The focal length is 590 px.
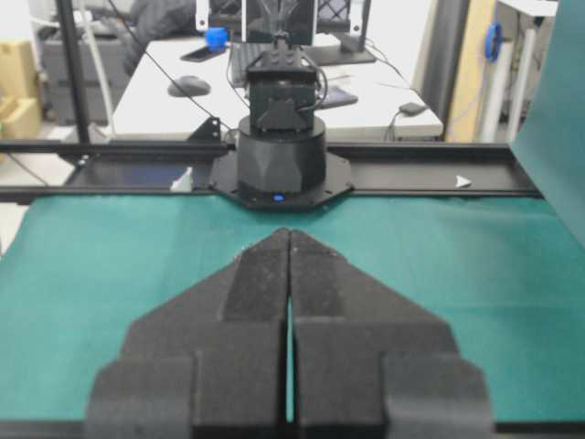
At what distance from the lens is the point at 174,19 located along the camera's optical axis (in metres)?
1.664

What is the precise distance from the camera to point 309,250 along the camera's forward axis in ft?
0.437

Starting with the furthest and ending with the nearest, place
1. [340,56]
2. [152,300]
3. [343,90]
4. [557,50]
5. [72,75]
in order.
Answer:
1. [340,56]
2. [343,90]
3. [72,75]
4. [557,50]
5. [152,300]

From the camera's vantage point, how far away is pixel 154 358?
0.276 ft

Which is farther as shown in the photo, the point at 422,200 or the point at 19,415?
the point at 422,200

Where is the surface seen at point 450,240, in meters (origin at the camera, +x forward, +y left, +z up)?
(0.733, -0.199, -0.015)

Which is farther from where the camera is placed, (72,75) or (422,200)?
(72,75)

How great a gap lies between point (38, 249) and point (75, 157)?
10.25 inches

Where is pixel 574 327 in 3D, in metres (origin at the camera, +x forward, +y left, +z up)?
(0.595, -0.287, -0.100)

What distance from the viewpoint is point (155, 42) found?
1621 mm

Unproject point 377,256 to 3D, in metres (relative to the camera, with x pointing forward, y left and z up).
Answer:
(0.700, -0.105, -0.033)

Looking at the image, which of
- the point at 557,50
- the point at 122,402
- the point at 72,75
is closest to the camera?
the point at 122,402

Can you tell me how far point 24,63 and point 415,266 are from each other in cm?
303.1

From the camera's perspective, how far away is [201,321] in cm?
9.6

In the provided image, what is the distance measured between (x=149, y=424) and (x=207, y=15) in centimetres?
81.0

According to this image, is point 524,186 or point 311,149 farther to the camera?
point 524,186

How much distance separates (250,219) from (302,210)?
0.066m

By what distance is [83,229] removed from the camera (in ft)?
2.404

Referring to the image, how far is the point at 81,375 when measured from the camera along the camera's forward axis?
51.9 centimetres

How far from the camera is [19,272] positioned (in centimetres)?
65.0

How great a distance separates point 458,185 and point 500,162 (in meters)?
0.118

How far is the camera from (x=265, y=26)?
0.747m

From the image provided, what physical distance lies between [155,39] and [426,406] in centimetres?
175.4
